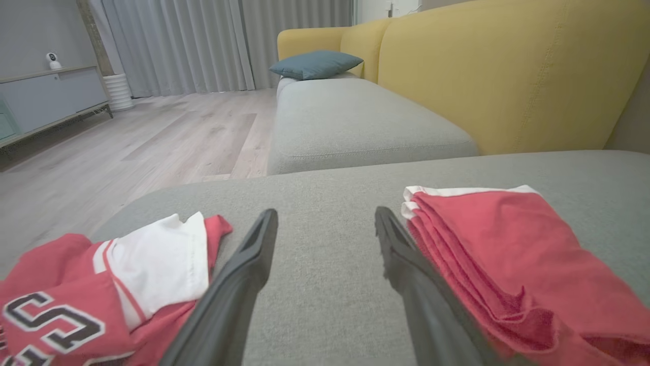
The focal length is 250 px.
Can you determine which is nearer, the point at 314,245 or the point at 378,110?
the point at 314,245

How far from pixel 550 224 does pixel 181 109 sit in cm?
309.6

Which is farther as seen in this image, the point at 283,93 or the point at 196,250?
the point at 283,93

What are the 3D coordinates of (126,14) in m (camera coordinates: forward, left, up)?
(2.865, 2.421, 2.185)

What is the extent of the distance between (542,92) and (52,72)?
2951 mm

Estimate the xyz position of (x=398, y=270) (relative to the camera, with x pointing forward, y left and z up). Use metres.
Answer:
(0.078, -0.023, -0.024)

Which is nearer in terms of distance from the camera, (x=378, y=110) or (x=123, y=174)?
(x=378, y=110)

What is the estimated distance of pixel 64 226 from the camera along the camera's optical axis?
36.90 inches

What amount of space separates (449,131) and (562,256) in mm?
556

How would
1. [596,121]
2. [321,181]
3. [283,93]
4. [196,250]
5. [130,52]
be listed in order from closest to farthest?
[196,250], [321,181], [596,121], [283,93], [130,52]

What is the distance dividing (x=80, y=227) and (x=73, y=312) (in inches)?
43.69

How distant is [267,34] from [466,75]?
10.590ft

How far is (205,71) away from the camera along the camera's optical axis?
3.29m

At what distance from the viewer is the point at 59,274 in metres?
0.21

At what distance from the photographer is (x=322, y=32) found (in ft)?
8.24

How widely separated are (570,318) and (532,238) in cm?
6.5

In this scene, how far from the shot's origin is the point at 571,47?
48.3 cm

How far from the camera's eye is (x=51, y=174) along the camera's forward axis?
1358mm

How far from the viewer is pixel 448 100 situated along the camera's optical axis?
827 mm

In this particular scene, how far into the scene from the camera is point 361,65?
1738mm

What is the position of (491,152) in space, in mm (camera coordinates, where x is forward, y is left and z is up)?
(665, -454, 114)

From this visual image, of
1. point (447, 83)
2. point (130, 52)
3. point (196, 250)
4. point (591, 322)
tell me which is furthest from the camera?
point (130, 52)

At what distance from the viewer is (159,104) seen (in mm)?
2877
